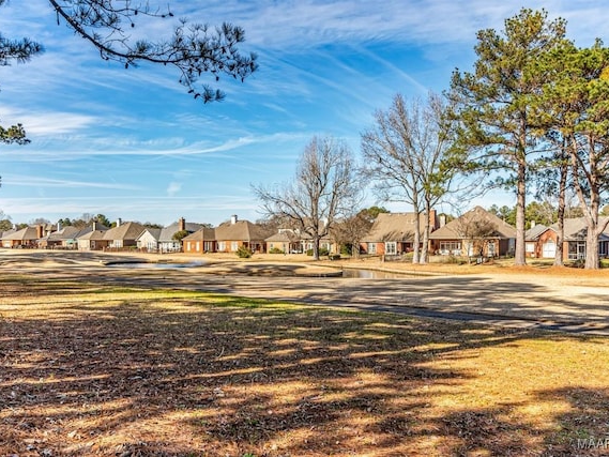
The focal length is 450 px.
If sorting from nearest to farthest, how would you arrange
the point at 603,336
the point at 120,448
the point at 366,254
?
the point at 120,448 → the point at 603,336 → the point at 366,254

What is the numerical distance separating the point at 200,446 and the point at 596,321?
37.0 feet

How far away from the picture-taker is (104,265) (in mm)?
39385

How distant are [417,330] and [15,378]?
704 cm

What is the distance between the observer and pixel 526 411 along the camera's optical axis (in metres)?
4.71

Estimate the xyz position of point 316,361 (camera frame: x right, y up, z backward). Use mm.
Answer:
(172, -1935, -6605)

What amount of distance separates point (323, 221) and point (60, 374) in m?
57.0

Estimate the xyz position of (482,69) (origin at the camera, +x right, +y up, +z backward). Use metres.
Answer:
(11.84, 10.63, -30.23)

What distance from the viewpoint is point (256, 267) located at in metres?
37.3

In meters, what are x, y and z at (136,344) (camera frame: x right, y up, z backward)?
(-2.73, -1.88, -7.37)

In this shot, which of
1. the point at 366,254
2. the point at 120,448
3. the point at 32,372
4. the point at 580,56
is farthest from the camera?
the point at 366,254

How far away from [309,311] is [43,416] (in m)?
7.87

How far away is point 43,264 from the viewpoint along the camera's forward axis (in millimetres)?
38973

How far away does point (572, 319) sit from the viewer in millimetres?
11734

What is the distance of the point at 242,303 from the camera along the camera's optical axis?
13.4 metres

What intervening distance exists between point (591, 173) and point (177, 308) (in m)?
28.0

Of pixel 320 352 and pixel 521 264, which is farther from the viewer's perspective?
pixel 521 264

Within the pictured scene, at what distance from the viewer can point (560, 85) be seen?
2411 centimetres

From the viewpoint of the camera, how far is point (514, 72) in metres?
30.0

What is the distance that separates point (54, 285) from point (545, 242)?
49925 millimetres

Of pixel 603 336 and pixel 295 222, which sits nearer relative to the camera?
pixel 603 336

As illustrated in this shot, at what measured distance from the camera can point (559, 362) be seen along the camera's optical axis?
6.80m
